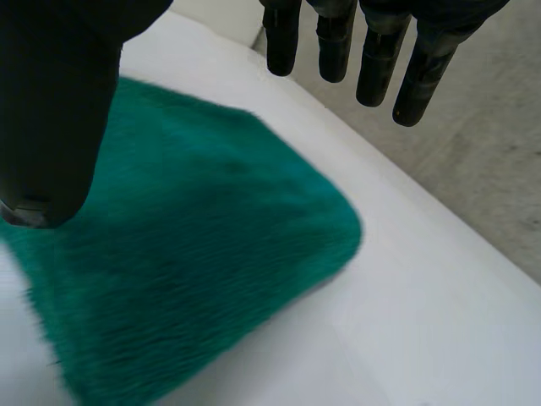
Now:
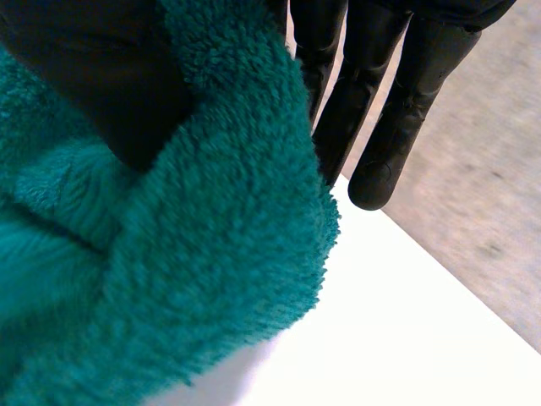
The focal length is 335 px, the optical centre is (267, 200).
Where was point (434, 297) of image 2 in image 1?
[478, 269]
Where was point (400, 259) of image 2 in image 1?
[447, 236]
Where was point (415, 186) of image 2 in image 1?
[458, 166]
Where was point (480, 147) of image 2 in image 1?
[523, 128]
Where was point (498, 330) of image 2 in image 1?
[537, 295]
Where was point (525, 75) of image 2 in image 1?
out of view
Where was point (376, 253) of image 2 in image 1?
[427, 233]
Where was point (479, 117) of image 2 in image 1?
[523, 99]
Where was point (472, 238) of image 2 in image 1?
[514, 214]
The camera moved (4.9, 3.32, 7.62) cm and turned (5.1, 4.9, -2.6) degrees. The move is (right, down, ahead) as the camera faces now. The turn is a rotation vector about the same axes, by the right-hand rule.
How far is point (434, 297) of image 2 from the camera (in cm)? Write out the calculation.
Match in image 1: (478, 269)
Lens distortion: small
Without the rotation = (478, 269) rotated by (-5.1, -4.9, 2.6) degrees = (440, 305)
Shift in y = 305 − 297 = 8 px, too small to triangulate
Depth ≈ 38.7 cm
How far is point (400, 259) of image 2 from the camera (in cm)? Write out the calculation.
Match in image 1: (447, 236)
Lens distortion: small
Without the rotation = (447, 236) rotated by (-5.1, -4.9, 2.6) degrees = (411, 272)
Shift in y = 272 − 259 = 13 px
Pixels from centre = 272 − 200 = 72 px
Depth = (focal length × move down − pixels from centre × move ahead) ÷ shift = (335 × 3.32 − 72 × 7.62) ÷ 13 = (1112.2 − 548.64) ÷ 13 = 563.56 ÷ 13 = 43.4 cm
